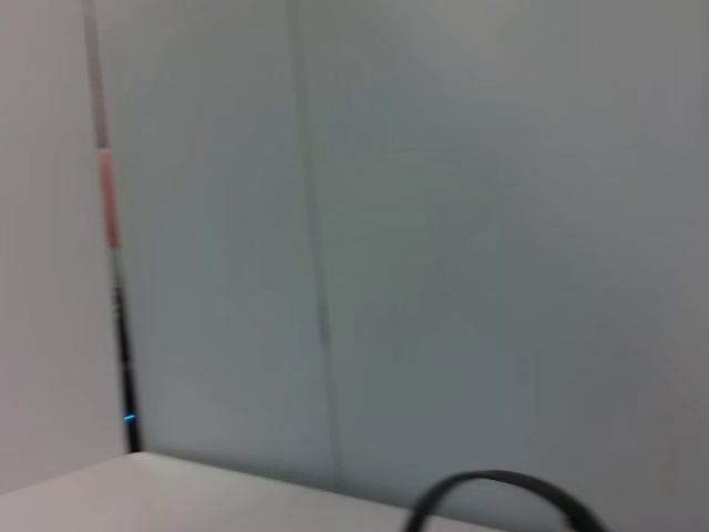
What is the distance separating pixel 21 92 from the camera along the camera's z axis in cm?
84.2

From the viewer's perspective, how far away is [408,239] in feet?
2.048

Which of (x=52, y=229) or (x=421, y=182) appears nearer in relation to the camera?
(x=421, y=182)

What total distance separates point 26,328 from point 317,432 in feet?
1.319

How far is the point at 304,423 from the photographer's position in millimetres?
746

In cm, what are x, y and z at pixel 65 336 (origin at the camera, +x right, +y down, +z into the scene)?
(-38.6, 9.0, 88.4)

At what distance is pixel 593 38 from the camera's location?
49.2cm

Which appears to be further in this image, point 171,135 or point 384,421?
point 171,135

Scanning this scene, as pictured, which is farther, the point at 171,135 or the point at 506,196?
the point at 171,135

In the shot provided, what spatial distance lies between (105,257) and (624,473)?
0.703 meters

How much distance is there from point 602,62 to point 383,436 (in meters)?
0.396

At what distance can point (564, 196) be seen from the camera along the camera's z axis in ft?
1.705

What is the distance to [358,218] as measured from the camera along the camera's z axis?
2.170ft

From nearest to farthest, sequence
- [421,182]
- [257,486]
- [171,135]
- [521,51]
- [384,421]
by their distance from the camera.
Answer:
[521,51], [421,182], [384,421], [257,486], [171,135]

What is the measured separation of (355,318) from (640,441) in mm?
289

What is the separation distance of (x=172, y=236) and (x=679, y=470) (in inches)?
24.88

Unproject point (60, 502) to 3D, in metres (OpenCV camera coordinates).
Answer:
(-0.343, 0.268, 0.772)

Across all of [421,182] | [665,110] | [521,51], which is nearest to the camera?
[665,110]

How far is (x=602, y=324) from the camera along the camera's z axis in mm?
512

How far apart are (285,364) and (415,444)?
0.609 feet

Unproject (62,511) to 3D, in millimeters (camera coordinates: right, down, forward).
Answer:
(-327, 267, 740)

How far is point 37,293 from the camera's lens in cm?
85.7

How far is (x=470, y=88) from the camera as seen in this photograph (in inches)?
22.22
